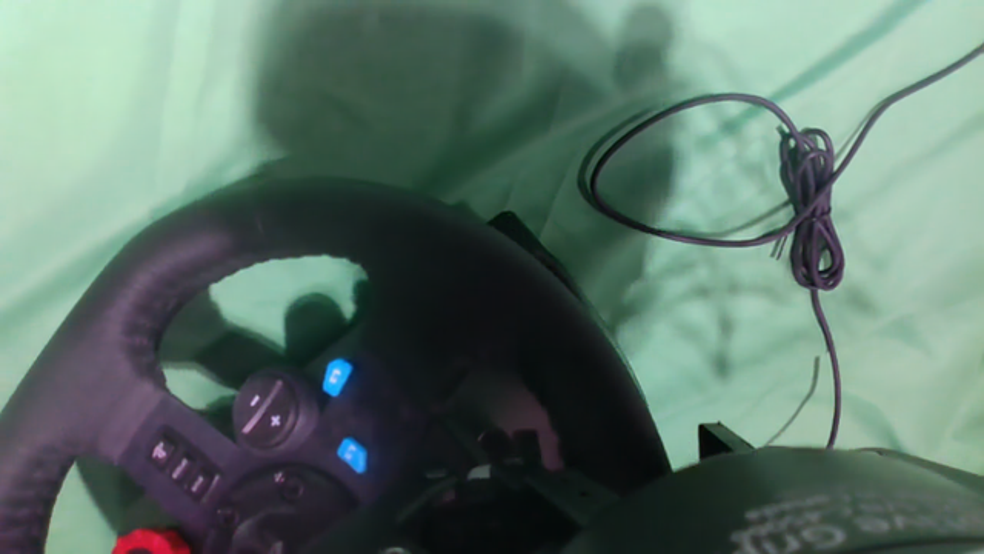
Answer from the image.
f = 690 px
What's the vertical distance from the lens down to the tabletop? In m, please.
0.344 m
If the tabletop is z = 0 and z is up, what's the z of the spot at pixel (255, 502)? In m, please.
0.134 m
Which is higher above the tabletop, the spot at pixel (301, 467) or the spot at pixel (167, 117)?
the spot at pixel (301, 467)
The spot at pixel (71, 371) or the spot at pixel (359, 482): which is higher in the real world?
the spot at pixel (359, 482)
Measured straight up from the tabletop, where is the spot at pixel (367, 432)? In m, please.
0.137 m
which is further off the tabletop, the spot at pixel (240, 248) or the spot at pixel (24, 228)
the spot at pixel (240, 248)
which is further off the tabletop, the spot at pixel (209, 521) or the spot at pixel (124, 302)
the spot at pixel (209, 521)
